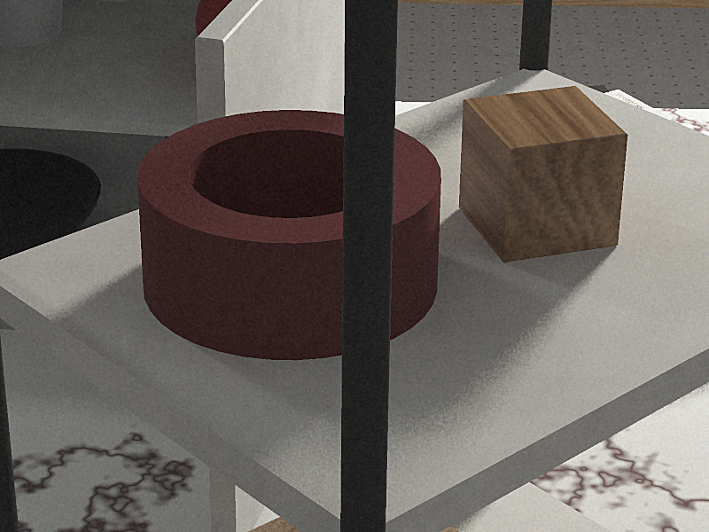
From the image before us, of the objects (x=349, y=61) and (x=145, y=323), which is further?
(x=145, y=323)

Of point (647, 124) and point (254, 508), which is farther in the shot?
point (254, 508)

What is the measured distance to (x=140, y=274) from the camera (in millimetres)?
721

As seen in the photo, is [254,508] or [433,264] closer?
[433,264]

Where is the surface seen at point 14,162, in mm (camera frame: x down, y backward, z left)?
(-75, -1329, 245)

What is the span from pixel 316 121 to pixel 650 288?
14.7 cm

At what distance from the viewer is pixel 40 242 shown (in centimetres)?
122.7

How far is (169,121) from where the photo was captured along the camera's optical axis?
1106 millimetres

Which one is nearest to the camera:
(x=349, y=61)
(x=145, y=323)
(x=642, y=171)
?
(x=349, y=61)

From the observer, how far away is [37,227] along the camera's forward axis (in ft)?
4.22

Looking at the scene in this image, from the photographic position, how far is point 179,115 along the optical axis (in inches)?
43.84

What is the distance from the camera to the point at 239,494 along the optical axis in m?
0.96

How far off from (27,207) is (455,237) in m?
0.62

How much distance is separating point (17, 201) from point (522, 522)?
50.4 centimetres

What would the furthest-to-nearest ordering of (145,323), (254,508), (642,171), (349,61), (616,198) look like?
1. (254,508)
2. (642,171)
3. (616,198)
4. (145,323)
5. (349,61)

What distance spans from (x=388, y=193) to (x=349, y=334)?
0.05m

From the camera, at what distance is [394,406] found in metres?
0.64

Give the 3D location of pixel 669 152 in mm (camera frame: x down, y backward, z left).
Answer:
(-51, -825, -141)

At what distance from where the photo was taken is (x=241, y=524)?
977 millimetres

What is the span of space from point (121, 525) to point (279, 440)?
406mm

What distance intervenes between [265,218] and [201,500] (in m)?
0.40

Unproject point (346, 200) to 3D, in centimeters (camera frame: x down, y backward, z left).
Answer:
(-1.8, -51.6, 0.2)

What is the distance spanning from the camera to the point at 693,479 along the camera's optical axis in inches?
41.33
